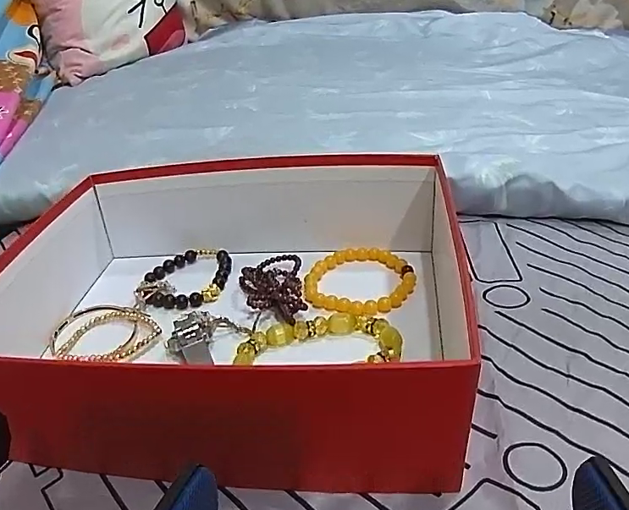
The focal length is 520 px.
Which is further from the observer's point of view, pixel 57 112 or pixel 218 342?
pixel 57 112

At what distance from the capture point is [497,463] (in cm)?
18.5

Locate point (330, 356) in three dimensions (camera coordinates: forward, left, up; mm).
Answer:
(250, -7, -49)

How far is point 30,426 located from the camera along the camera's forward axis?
0.19 metres

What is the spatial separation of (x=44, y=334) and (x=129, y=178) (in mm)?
114

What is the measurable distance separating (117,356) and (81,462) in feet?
0.25

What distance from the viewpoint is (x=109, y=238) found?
0.35m

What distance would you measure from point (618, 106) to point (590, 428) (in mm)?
503

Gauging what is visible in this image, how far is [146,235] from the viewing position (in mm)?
349

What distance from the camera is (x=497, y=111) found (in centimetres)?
49.5

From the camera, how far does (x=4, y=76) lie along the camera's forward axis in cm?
61.9

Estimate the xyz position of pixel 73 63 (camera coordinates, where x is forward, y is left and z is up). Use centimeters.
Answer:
(81.6, 43.1, 34.7)

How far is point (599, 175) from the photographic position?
0.35 meters

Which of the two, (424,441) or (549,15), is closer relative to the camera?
(424,441)

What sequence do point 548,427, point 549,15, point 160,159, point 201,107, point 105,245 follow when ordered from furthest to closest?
point 549,15 → point 201,107 → point 160,159 → point 105,245 → point 548,427

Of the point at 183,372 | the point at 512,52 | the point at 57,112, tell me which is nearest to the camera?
the point at 183,372

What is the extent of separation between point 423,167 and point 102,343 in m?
0.21

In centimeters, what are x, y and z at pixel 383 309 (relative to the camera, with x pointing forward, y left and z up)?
(27.6, -3.6, -2.9)

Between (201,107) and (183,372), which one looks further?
(201,107)

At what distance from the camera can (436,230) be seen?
0.30m

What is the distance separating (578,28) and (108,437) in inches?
46.11

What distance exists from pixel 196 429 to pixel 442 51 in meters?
0.79

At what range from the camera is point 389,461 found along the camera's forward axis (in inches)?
6.64
